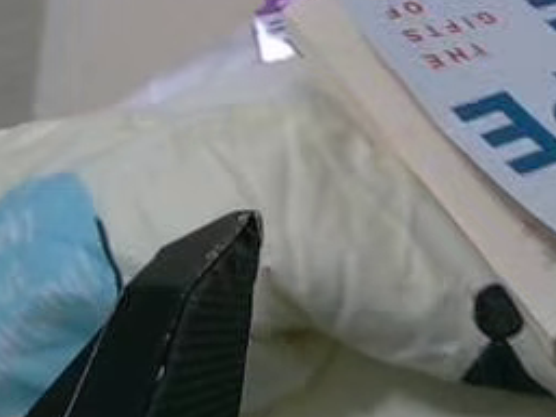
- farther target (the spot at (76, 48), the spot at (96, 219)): the spot at (76, 48)
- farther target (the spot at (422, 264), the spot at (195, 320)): the spot at (422, 264)
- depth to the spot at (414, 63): 298 millimeters
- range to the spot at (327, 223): 288 millimeters
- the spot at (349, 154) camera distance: 307 millimeters
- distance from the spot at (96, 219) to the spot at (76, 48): 229 millimeters
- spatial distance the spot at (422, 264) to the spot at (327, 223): 34 millimeters
